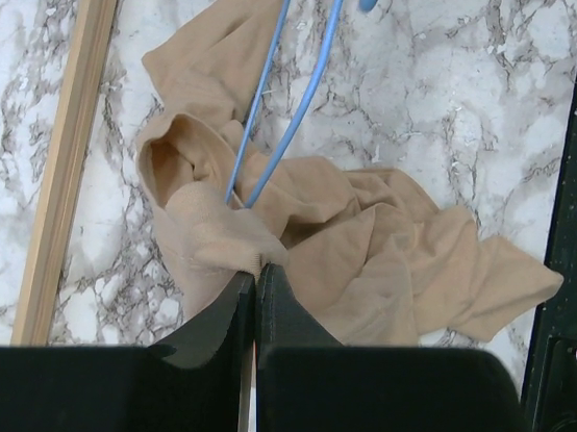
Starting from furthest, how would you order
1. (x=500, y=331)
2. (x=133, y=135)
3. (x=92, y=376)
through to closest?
(x=133, y=135) > (x=500, y=331) > (x=92, y=376)

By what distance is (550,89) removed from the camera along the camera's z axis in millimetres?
405

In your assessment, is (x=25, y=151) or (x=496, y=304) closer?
(x=496, y=304)

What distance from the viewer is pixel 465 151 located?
1.340 feet

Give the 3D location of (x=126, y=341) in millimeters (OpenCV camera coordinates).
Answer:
(-173, 134, 427)

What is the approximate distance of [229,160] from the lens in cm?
34.4

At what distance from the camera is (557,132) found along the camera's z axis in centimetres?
40.2

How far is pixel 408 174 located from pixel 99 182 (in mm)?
327

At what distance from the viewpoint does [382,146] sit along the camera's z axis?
1.363 feet

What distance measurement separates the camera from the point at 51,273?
0.421m

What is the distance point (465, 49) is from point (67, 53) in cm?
42.5

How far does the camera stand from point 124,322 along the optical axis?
42.8 cm

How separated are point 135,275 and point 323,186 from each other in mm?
220

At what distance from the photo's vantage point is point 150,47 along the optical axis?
0.442 metres

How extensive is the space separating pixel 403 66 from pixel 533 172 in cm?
16.5

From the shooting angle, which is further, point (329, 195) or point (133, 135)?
point (133, 135)

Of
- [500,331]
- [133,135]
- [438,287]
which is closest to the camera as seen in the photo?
[438,287]

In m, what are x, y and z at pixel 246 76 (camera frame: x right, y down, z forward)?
(-0.044, -0.144, 0.423)

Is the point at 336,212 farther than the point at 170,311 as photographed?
No

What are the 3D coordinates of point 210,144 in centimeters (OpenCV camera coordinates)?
(-6.5, -6.0, 33.9)

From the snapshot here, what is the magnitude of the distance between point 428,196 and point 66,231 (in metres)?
0.380

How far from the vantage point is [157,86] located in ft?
1.422

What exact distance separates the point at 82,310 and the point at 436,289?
363 millimetres
